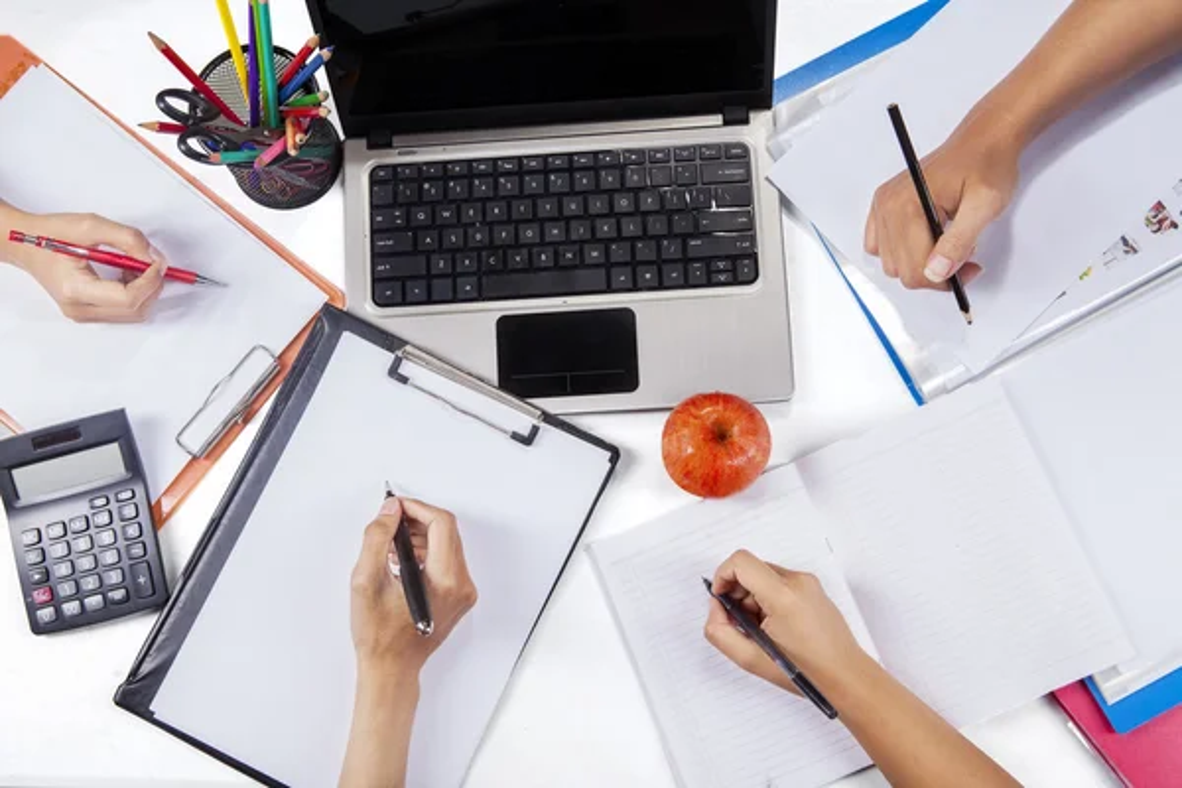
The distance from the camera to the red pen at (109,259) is 113.8 centimeters.
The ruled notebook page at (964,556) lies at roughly 113.3 centimeters from the camera.
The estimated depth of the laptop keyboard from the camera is 115.5 centimeters.
